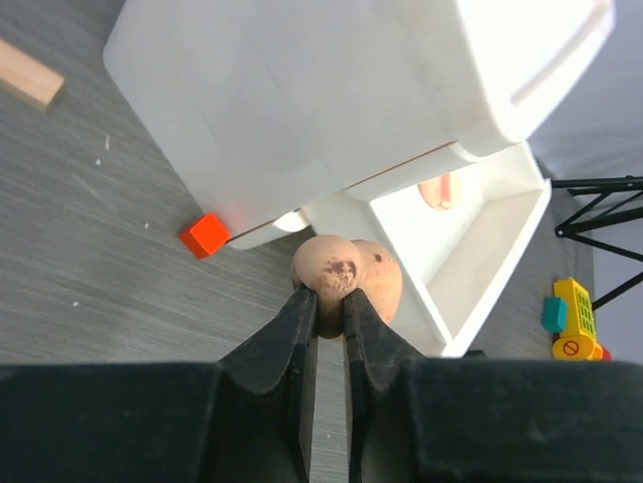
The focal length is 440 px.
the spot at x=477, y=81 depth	6.6 inches
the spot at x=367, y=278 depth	5.9 inches
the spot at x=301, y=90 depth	8.9 inches
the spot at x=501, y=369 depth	1.3 inches
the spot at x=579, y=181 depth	28.6 inches
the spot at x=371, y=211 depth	10.5 inches
